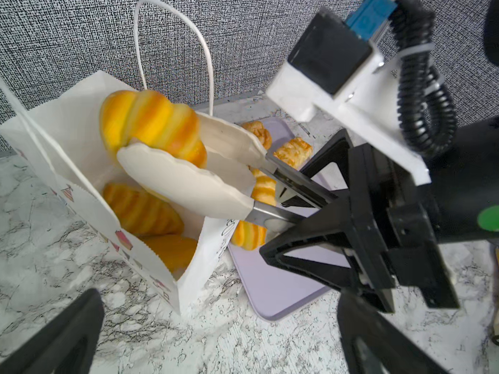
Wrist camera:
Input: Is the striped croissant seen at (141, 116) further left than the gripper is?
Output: yes
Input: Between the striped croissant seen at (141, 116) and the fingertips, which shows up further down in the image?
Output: In the image, the fingertips appear further down.
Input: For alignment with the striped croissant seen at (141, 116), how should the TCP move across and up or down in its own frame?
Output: Go 4.7 centimeters to the left and 4.5 centimeters up.
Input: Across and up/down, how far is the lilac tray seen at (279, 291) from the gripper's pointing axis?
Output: Aligning the claw with the lilac tray seen at (279, 291) in the end effector's frame takes 11.4 centimeters to the right and 28.8 centimeters down.
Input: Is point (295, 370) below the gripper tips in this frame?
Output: Yes.
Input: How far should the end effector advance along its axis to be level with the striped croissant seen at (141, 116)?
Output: I'd say 9.0 centimeters.
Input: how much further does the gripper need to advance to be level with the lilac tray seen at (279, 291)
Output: 22.2 centimeters more.
